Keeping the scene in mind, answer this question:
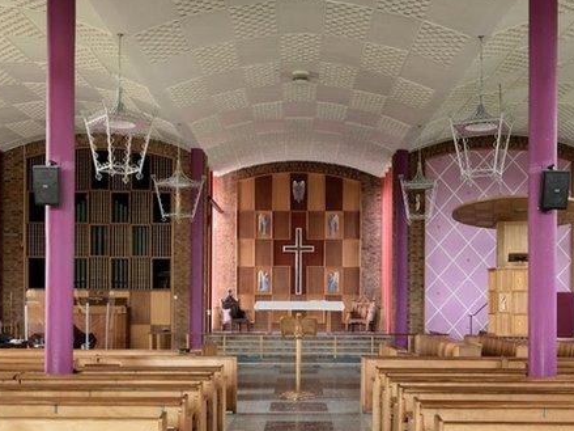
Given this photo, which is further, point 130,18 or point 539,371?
point 130,18

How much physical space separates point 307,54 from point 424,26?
2371 mm

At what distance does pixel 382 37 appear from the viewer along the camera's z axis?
10459 mm

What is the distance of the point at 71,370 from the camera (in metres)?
7.11

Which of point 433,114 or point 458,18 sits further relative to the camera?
point 433,114

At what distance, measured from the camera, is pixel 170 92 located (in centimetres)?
1264

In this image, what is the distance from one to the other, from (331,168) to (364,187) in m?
0.97

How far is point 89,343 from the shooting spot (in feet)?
52.4

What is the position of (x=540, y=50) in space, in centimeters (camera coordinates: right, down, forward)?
(202, -131, 667)

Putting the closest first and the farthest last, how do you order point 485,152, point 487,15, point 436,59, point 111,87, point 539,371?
point 539,371, point 487,15, point 436,59, point 111,87, point 485,152

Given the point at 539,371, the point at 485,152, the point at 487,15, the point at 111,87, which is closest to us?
the point at 539,371

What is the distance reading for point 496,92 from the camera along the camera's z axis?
44.1 feet

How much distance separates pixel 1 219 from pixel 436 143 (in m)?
9.60

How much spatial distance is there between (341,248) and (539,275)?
14740mm

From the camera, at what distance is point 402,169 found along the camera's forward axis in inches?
699

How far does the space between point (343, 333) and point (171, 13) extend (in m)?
10.4

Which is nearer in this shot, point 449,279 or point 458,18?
point 458,18

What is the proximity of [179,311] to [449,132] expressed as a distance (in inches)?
273

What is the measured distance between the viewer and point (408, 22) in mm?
9711

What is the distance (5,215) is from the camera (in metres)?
18.5

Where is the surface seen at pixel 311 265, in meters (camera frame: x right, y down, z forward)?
(0.64, 1.26, 21.43)

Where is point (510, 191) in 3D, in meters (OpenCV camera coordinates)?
(4.93, -0.52, 18.51)

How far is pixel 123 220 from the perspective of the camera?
61.9ft
